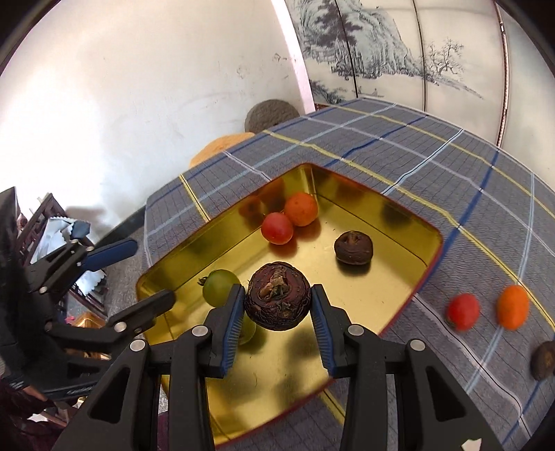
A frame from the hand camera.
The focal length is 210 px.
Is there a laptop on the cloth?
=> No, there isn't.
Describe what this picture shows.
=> Black gripper fingers hold a dark brown, wrinkled round object above a shiny gold container with small fruit-like items in it, on a table with a striped grey-blue cloth.
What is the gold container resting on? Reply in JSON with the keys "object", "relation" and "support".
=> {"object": "gold container", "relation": "on", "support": "striped cloth"}
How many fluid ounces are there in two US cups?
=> Two US cups hold 16 US fluid ounces.
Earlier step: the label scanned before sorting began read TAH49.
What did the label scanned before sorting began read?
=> TAH49
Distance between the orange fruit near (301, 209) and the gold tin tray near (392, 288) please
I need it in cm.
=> 12
